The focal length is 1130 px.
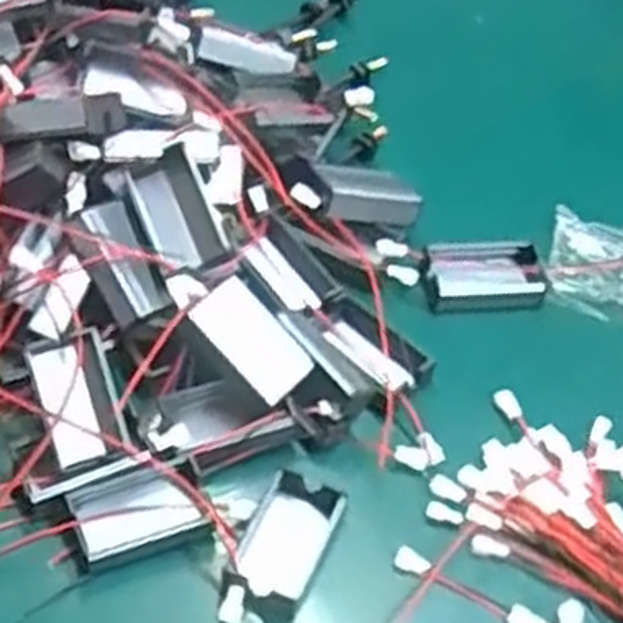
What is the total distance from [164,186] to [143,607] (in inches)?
6.85

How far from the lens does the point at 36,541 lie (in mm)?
423

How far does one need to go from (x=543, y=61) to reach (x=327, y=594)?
0.58 metres

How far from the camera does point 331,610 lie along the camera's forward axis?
42.3cm

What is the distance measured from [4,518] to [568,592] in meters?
0.21

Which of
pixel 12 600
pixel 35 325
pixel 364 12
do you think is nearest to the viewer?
pixel 12 600

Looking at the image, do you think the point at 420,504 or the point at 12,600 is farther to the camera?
the point at 420,504

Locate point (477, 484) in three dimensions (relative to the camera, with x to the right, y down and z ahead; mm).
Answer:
(66, 69, 455)

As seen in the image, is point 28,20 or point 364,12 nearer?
point 28,20

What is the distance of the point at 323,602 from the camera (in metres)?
0.42

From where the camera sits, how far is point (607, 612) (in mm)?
431

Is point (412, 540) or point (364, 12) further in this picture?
point (364, 12)

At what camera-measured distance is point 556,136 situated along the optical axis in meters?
0.93

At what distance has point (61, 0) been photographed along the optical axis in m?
0.47

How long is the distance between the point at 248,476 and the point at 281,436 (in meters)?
0.02

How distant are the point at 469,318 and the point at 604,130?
1.598 ft

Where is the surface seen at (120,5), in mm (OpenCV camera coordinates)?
(-82, -131, 483)

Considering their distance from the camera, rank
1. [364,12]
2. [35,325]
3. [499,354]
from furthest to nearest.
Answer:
[364,12] → [499,354] → [35,325]

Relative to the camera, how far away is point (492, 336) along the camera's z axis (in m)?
0.52

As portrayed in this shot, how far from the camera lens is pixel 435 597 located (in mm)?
429

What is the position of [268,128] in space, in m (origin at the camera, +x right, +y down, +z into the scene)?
(-0.020, -0.085, 0.528)

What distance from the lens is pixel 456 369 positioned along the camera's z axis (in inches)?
20.16

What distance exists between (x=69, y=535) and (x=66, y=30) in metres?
0.21
